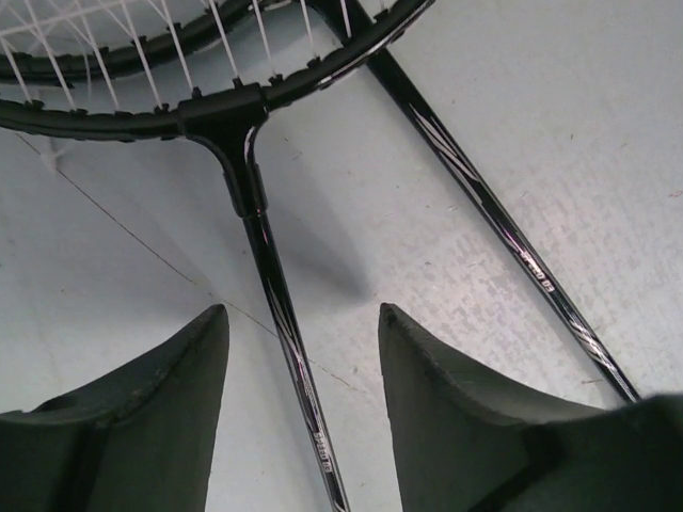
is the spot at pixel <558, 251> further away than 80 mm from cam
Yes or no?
yes
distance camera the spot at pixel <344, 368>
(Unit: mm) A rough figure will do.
~167 mm
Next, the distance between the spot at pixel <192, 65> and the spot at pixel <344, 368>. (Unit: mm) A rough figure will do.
~111 mm
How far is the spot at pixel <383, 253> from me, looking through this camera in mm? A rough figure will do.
~152 mm
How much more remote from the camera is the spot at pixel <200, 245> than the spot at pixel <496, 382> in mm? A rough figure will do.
~50 mm
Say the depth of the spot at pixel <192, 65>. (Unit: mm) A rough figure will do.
~118 mm
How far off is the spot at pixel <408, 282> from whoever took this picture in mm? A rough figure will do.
~158 mm
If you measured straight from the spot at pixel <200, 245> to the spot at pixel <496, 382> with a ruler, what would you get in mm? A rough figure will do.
~92 mm
